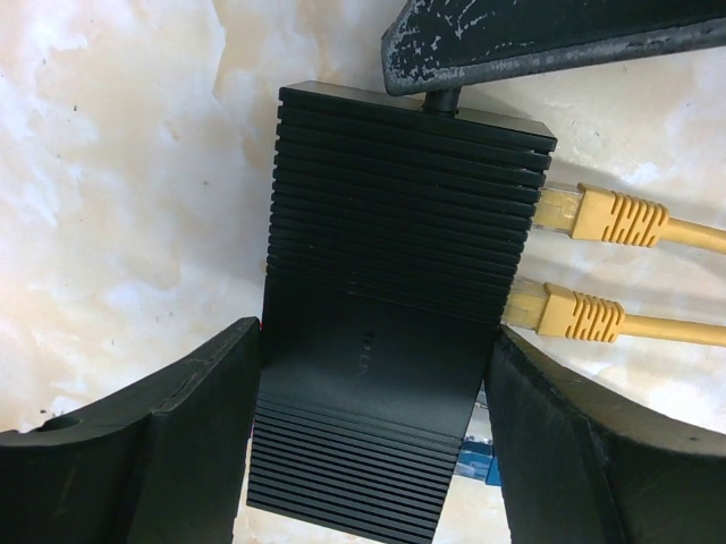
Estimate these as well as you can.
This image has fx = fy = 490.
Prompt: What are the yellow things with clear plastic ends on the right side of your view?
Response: They are network cables with clear plastic connectors.

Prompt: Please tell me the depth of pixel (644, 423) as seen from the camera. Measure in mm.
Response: 75

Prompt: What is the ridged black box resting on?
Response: It is resting on a cream, marbled surface.

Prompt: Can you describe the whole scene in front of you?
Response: A black box with ridged bands lies on a pale marbled surface, between two dark gripper fingers. Two yellow cables run in from the right towards its side, and a worn black bar reaches over its top end. A bit of something blue shows beside the box near the right finger.

